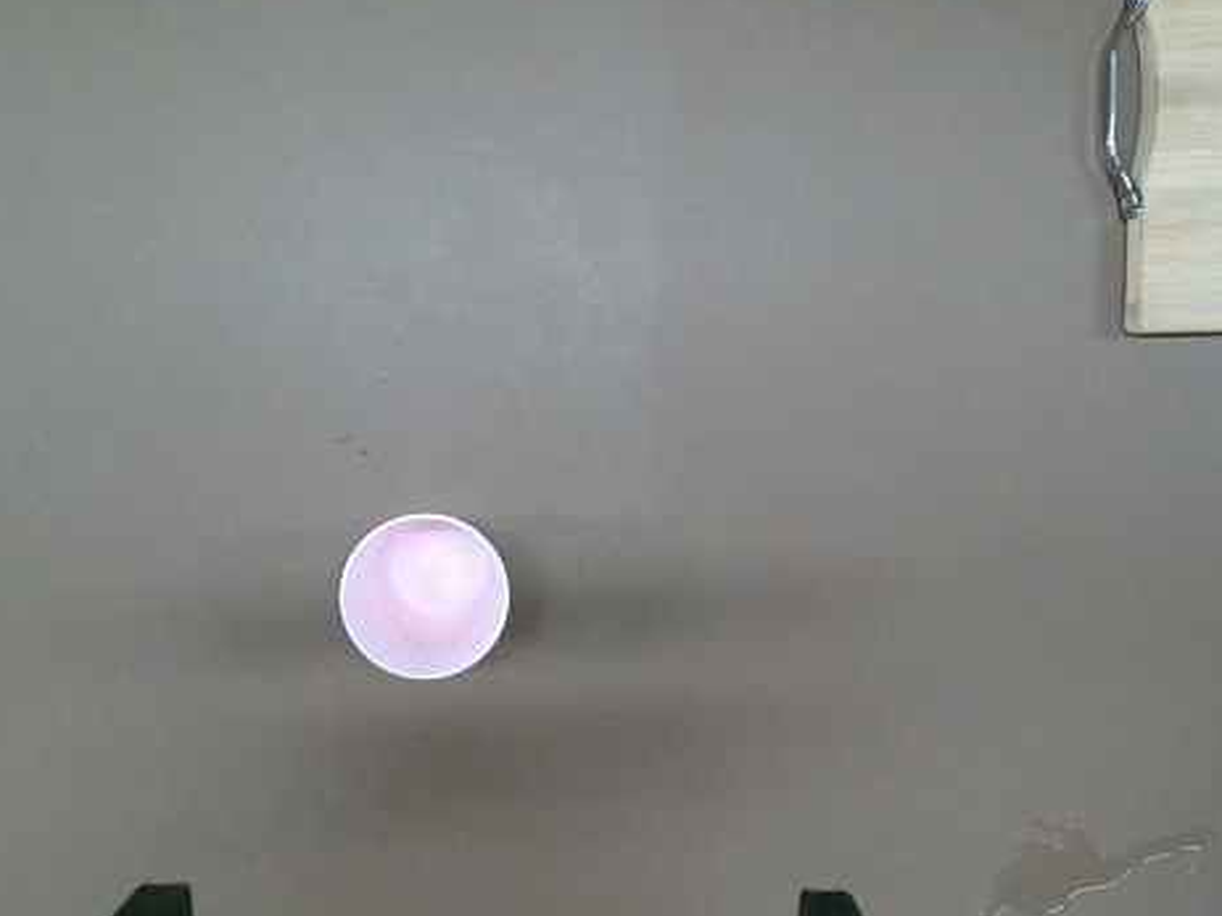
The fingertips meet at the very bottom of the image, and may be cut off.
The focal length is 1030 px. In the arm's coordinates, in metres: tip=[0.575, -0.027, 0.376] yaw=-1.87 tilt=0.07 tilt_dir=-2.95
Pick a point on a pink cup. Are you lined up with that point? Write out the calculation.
Pink cup: at (426, 582)
Going straight down, the gripper lands at: (521, 534)
Gap right in the image ≈ -0.050 m
Gap up in the image ≈ -0.023 m
Image right, in the arm's axes = (cos(yaw), sin(yaw)) = (cos(-1.87), sin(-1.87)) = (-0.295, -0.956)
Image up, in the arm's axes = (-sin(yaw), cos(yaw)) = (0.956, -0.295)
Move = gap right · image right + gap up · image up = -0.050 · (-0.295, -0.956) + (-0.023) · (0.956, -0.295) = (-0.007, 0.055) m
Target = tip + move = (0.575, -0.027) + (-0.007, 0.055) = (0.568, 0.028) m
Length of the move = √((-0.007)² + 0.055²) = 0.055 m
Lined up (within 0.02 m)? 0.055 ≥ 0.02, so no
